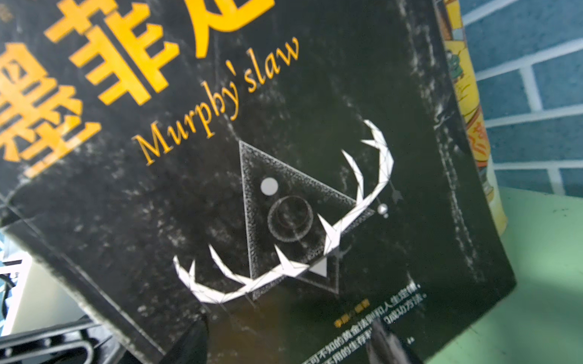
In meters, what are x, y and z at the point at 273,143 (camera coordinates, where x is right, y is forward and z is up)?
(-0.006, 0.090, 0.012)

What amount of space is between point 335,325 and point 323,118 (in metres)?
0.08

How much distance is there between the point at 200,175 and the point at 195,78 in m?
0.03

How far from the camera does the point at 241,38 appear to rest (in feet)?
0.26

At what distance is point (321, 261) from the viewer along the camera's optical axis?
9.9cm

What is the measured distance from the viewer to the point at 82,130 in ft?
0.25

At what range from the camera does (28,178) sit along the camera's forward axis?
76 millimetres

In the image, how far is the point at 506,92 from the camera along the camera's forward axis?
0.676 feet

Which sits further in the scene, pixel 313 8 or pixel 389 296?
pixel 389 296

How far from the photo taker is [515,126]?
0.21 m

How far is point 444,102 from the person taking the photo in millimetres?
101

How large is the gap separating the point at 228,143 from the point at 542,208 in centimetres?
19.2

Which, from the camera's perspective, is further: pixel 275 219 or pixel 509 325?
pixel 509 325

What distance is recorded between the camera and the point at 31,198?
77 millimetres

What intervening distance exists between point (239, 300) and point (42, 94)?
8.7 cm

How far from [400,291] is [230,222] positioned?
0.08 metres

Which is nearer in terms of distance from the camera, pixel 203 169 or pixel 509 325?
pixel 203 169

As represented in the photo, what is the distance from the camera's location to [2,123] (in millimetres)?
71

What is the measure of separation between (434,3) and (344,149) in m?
0.06

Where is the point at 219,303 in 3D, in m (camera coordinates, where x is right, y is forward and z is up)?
(-0.027, 0.093, -0.043)

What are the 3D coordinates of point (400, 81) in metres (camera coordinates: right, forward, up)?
(0.040, 0.095, 0.034)
